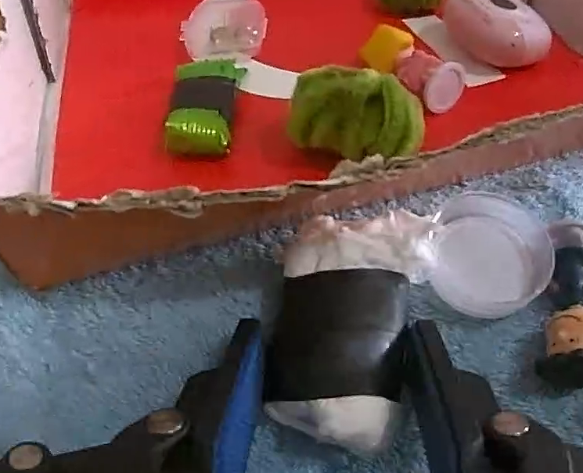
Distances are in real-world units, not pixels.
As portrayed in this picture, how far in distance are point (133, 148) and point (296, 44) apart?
3.74 inches

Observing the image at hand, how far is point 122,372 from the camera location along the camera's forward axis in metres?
0.127

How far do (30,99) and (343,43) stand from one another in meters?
0.145

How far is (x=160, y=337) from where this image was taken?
0.134 metres

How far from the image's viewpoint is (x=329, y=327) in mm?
117

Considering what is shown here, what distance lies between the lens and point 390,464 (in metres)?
0.113

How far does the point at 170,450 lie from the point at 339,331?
0.054 metres

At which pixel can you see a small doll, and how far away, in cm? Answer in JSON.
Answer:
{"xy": [415, 64], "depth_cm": 18.3}

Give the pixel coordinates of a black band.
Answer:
(336,326)

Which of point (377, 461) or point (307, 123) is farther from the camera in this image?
point (307, 123)

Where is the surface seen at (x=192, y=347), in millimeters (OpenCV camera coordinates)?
(-28, 32, 132)

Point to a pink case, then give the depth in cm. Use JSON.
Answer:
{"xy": [497, 27], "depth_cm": 18.7}

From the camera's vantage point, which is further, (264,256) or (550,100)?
(550,100)

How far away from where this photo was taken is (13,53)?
0.509ft

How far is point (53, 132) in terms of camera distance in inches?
7.09

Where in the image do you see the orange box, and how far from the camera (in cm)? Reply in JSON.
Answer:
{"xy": [149, 228], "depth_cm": 12.1}

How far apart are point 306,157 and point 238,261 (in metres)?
0.044

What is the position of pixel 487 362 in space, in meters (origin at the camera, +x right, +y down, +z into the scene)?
(0.057, 0.038, 0.129)

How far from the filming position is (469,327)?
136 mm

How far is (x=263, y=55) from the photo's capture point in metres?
0.208

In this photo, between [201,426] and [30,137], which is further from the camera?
[30,137]
